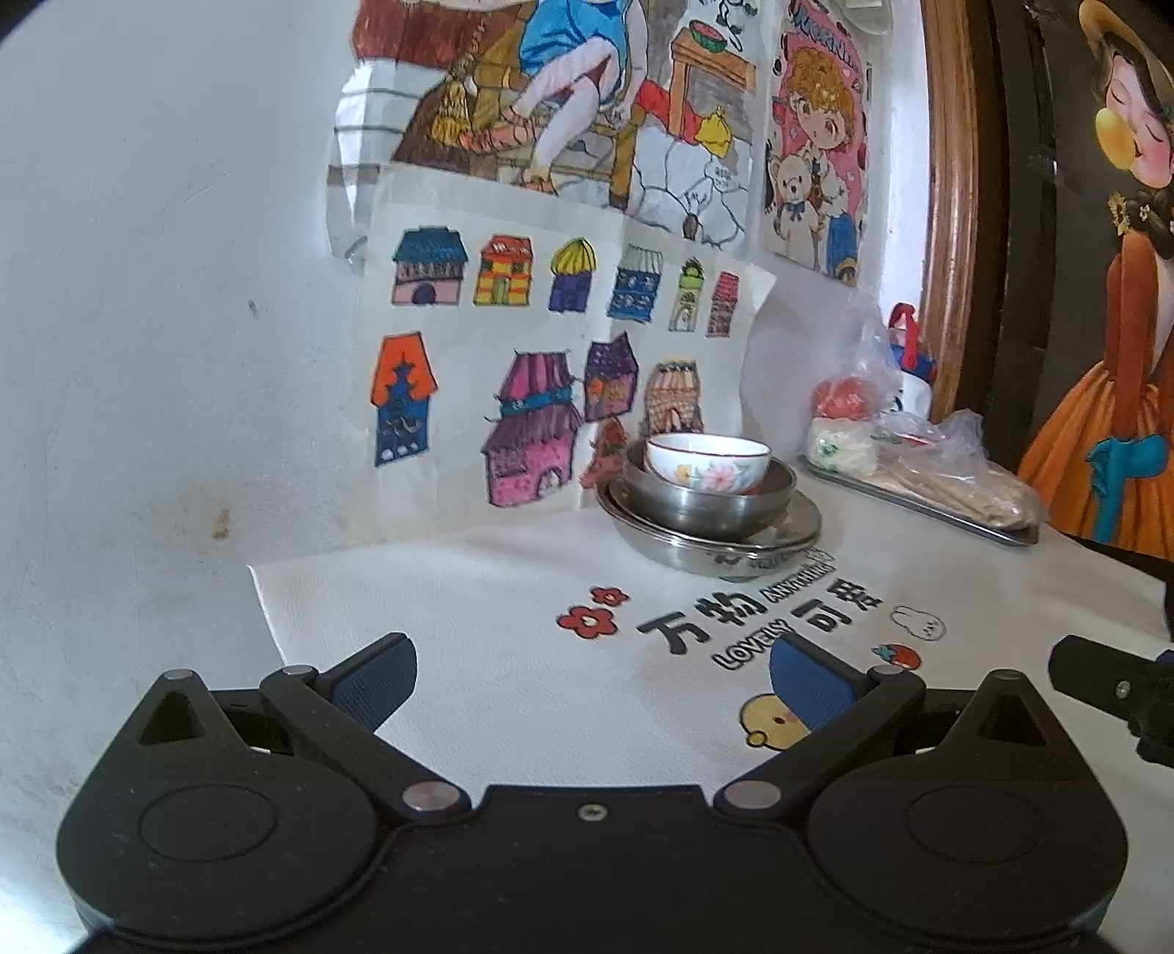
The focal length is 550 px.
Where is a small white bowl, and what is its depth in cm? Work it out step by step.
Position in the image: (698, 461)
Endpoints: (645, 454), (766, 471)
Size in pixels = sqrt((766 - 645)^2 + (471 - 454)^2) = 122 px
Physical size: about 8.3 cm
Depth = focal length * physical size / size in pixels = 550 * 8.3 / 122 = 37.4 cm
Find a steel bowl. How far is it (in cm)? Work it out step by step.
Position in the image: (703, 514)
Endpoints: (625, 483), (787, 505)
Size in pixels = sqrt((787 - 625)^2 + (505 - 483)^2) = 163 px
Physical size: about 10.9 cm
Depth = focal length * physical size / size in pixels = 550 * 10.9 / 163 = 36.8 cm
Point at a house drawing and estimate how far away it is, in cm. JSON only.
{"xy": [430, 260], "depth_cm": 29.3}
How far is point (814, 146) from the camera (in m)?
0.489
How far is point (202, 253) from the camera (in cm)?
20.7
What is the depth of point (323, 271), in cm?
25.6
